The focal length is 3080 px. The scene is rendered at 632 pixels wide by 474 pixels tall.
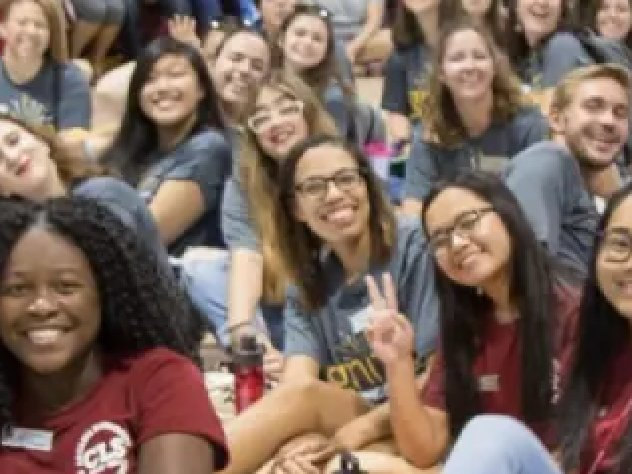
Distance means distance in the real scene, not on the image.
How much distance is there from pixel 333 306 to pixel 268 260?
1.36 feet

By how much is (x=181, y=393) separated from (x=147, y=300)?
0.52ft

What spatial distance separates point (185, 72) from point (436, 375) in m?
2.27

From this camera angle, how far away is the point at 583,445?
15.9 ft

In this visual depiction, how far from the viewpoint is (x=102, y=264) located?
4.24 m

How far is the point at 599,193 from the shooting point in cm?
700

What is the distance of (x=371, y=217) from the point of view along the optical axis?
6.09m

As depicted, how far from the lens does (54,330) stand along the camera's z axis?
4.20 meters

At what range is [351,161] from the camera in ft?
19.8

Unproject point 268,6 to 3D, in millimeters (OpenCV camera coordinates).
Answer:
(-178, -865, 11601)

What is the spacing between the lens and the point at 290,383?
607 cm

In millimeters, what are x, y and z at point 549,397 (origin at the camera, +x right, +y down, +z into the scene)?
(380, 260, 4983)

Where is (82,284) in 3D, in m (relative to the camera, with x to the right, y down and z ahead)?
(-0.32, 0.06, 4.21)

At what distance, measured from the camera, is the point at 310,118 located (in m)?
7.52

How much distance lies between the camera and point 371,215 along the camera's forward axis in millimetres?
6090
